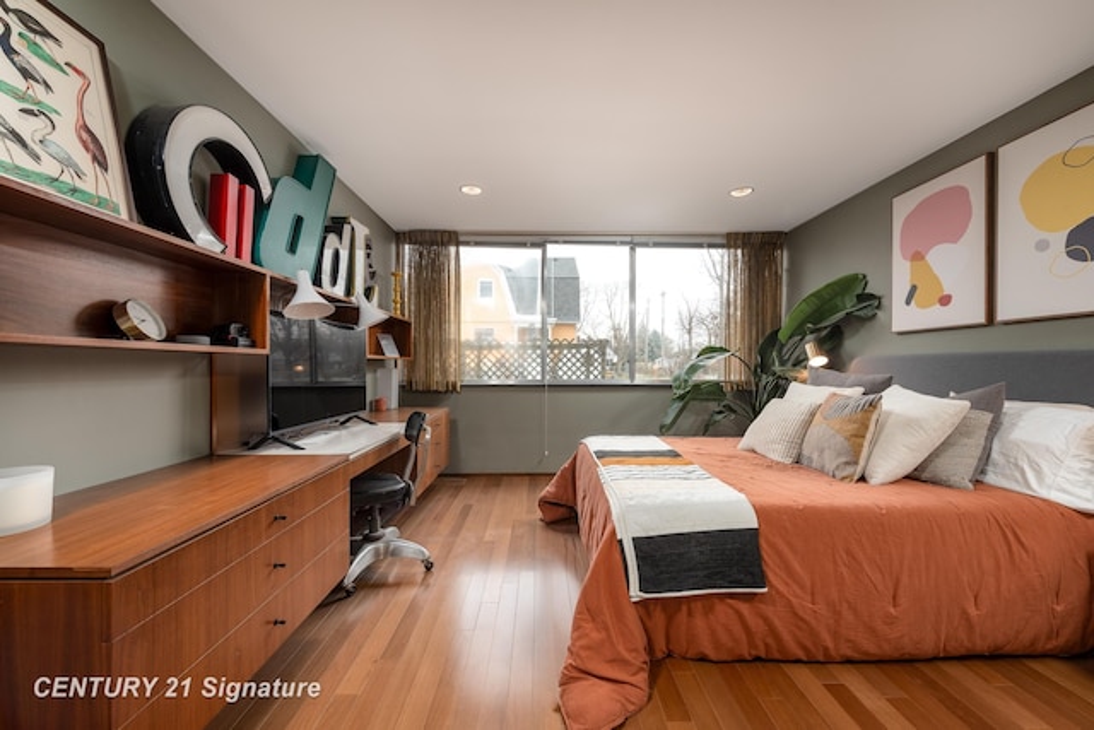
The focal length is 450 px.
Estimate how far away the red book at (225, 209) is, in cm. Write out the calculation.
Edges: (228, 173), (225, 254)
Physical size ≈ 33.2 cm
Size in the image = √((228 − 225)² + (254 − 173)²) = 81 px
Distance from the camera = focal length × physical size / size in the image = 450 × 33.2 / 81 = 184.4 cm
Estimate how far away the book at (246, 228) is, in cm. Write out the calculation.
Edges: (247, 184), (244, 261)
Physical size ≈ 32.9 cm
Size in the image = √((247 − 244)² + (261 − 184)²) = 77 px
Distance from the camera = focal length × physical size / size in the image = 450 × 32.9 / 77 = 192.3 cm
